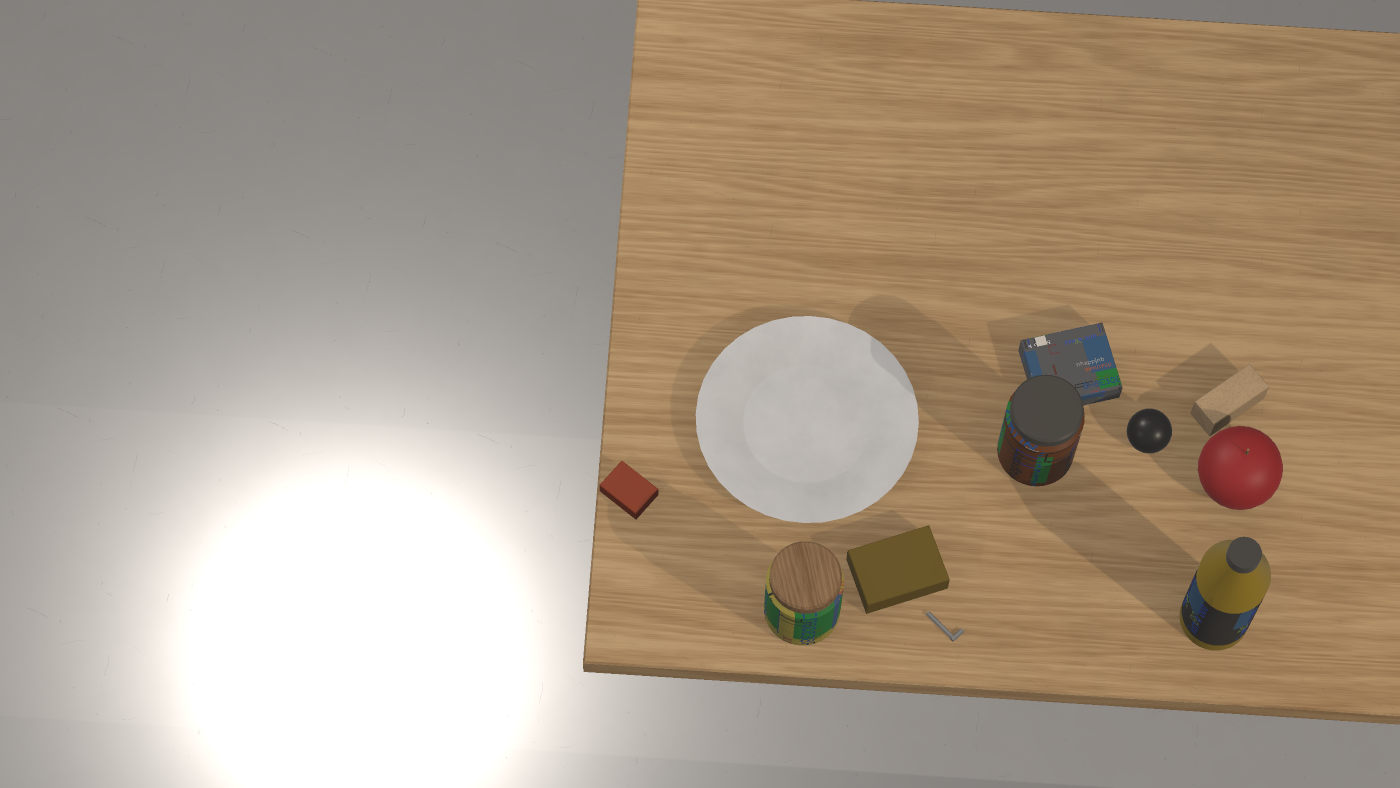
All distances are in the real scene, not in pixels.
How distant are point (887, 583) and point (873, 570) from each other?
1.8cm

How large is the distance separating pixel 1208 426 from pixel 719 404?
0.465 metres

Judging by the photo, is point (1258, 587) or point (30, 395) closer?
point (1258, 587)

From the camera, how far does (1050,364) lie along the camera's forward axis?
3.130m

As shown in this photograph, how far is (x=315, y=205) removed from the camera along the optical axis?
406.8 centimetres

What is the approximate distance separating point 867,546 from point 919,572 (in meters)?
0.054

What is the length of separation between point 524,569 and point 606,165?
540 mm

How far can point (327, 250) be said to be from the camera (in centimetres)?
404.5

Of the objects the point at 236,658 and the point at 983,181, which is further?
the point at 236,658

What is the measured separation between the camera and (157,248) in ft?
13.269

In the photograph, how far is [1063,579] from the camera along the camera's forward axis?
307.6 centimetres

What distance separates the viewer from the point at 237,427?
395.5cm

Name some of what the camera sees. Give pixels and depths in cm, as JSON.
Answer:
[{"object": "jar", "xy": [803, 593], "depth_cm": 296.0}, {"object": "ball", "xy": [1149, 431], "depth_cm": 308.9}]

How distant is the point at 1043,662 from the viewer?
9.990 feet

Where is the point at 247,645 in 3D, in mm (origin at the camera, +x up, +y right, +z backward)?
(-295, -530, -3851)

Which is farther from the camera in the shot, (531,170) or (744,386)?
(531,170)

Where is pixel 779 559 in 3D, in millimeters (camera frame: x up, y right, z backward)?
(-150, 72, -2972)

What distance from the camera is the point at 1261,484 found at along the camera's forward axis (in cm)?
304.8
